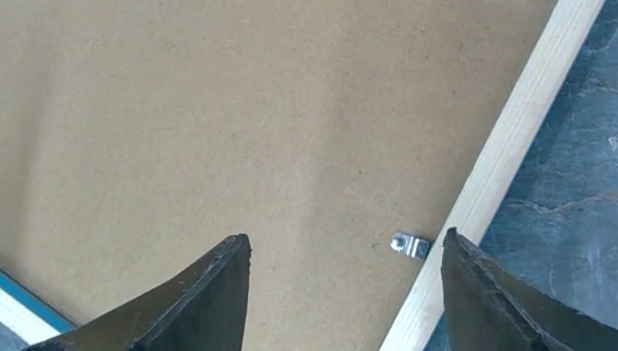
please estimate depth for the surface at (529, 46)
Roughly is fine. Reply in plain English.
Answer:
The surface at (529, 46) lies at roughly 8 inches from the camera.
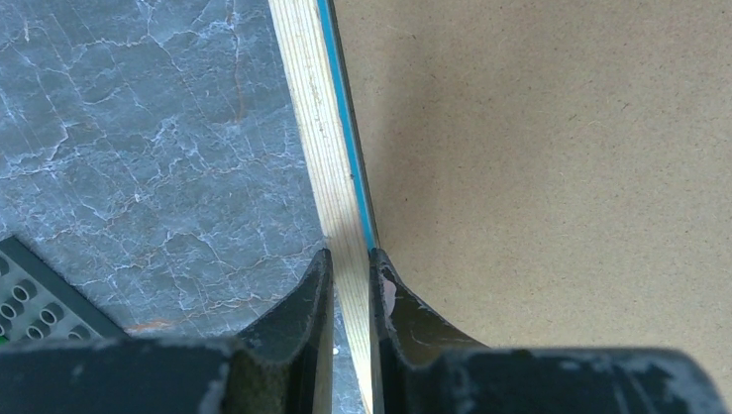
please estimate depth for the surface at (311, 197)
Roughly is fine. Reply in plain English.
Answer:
The surface at (311, 197) lies at roughly 6 inches from the camera.
